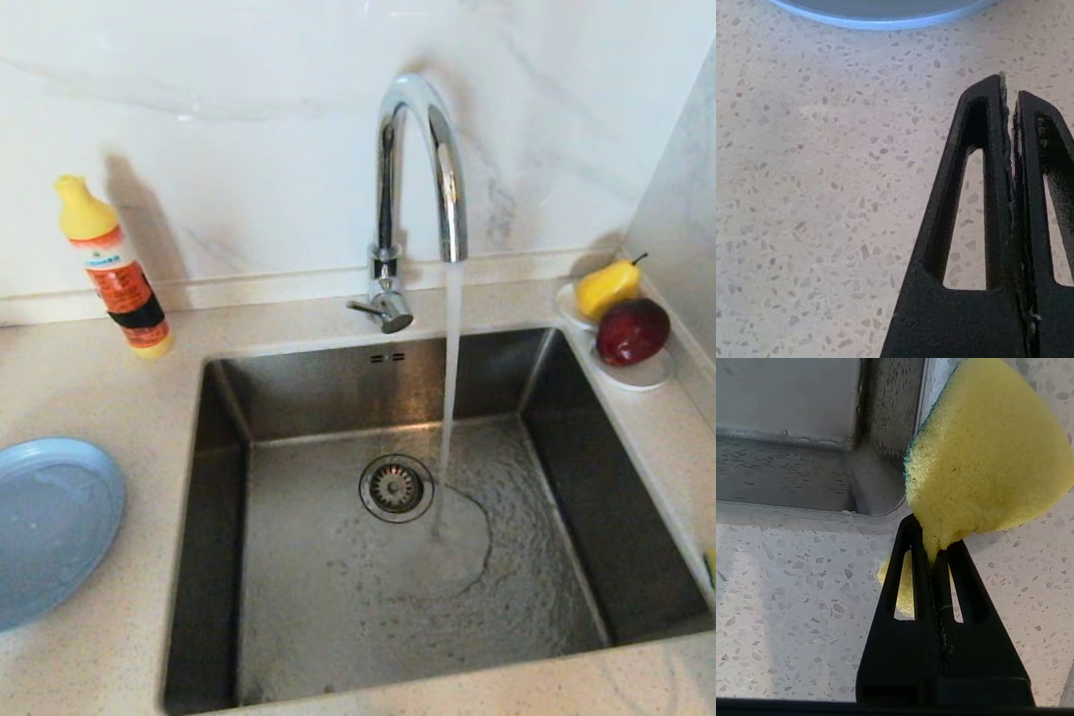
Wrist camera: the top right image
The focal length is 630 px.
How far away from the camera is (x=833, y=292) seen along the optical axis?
277 mm

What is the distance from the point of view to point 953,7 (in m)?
0.30

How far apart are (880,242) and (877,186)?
26mm

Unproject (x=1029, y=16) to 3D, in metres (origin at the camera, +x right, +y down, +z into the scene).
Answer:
(0.071, -0.085, 0.321)

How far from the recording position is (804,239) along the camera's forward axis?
0.29 meters

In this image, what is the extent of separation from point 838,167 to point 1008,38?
0.11 meters

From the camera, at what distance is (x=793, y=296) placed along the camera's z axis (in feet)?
0.91

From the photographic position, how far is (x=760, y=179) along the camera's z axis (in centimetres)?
30.1

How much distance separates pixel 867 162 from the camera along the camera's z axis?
0.30 m

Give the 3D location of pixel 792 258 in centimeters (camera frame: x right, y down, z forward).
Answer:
(-4.4, 3.4, 28.5)

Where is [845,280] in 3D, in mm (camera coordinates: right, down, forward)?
(-21, 43, 278)

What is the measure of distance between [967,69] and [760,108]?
105 millimetres

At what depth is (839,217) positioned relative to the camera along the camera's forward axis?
0.950 ft

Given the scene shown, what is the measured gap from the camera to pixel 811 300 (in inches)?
10.90

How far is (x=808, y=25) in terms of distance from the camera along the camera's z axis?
333mm
